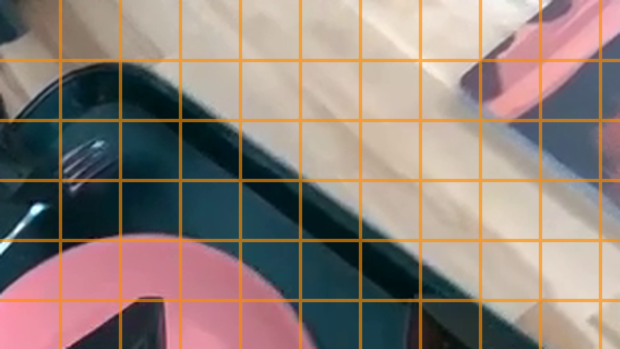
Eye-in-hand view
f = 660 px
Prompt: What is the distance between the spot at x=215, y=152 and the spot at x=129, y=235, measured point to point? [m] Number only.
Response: 0.078

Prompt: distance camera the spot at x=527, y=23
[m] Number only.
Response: 0.435

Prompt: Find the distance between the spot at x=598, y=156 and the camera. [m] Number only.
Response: 0.386

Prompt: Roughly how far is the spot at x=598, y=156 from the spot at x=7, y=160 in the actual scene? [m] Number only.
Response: 0.339

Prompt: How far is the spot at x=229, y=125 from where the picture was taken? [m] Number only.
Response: 0.429

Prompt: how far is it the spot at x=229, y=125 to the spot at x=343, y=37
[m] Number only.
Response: 0.105

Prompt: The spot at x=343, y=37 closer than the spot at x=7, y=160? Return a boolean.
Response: false

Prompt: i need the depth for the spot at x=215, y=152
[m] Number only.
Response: 0.432

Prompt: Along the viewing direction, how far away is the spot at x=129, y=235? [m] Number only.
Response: 0.420

